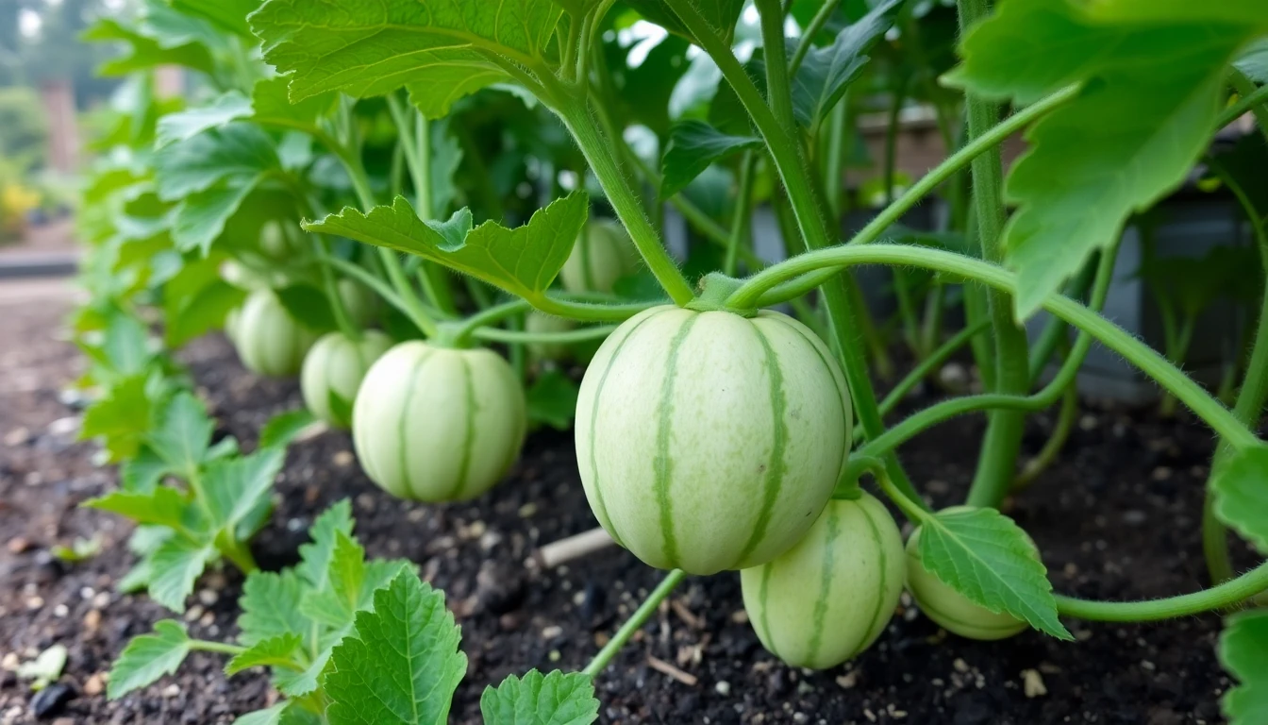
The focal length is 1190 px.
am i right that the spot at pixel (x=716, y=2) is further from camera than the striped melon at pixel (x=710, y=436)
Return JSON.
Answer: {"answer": true}
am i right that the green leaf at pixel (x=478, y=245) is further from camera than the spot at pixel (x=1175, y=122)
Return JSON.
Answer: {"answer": true}
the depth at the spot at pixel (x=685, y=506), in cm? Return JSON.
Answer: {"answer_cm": 54}
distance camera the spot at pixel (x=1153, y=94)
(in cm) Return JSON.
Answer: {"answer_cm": 40}
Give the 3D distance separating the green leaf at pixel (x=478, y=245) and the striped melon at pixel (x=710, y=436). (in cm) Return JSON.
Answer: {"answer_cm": 14}
